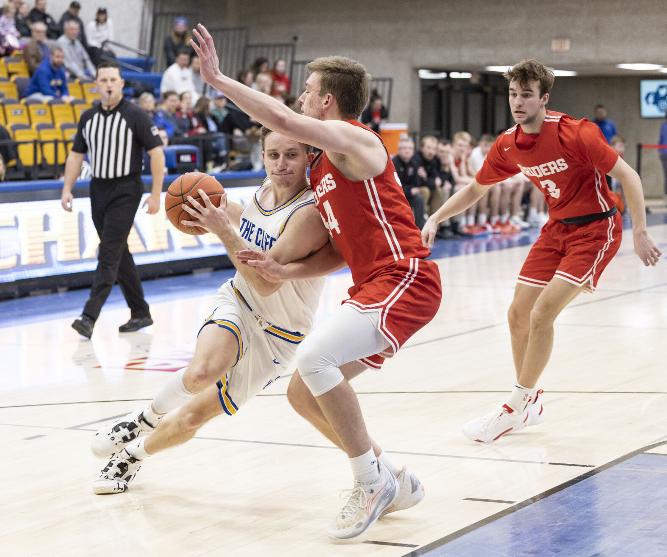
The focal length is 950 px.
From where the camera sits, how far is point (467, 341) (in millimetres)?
7238

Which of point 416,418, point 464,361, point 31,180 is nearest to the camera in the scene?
point 416,418

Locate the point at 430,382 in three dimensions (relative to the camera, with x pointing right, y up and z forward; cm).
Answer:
(61, -65, 593)

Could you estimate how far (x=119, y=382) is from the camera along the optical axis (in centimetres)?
600

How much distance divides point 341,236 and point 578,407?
2.34 metres

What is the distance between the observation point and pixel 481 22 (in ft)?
66.7

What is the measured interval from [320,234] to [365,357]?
524mm

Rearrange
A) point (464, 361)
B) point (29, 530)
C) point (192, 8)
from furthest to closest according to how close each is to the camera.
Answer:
point (192, 8), point (464, 361), point (29, 530)

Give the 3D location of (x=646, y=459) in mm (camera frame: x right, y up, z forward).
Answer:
(1375, -796, 4188)

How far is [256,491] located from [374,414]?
1.38 meters

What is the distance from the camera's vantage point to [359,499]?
3.34 meters

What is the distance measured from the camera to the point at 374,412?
17.1ft

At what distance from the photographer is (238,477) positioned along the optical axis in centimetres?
411

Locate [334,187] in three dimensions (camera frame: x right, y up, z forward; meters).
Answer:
(0.00, 0.33, 3.44)

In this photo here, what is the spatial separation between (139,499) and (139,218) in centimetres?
669

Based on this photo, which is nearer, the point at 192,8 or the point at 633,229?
the point at 633,229

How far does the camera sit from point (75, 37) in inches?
627

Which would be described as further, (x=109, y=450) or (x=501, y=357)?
(x=501, y=357)

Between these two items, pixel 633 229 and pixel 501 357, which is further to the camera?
pixel 501 357

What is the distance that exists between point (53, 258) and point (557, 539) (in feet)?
23.6

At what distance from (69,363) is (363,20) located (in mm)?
16112

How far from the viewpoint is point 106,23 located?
17.8 m

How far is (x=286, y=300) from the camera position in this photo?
3.86 metres
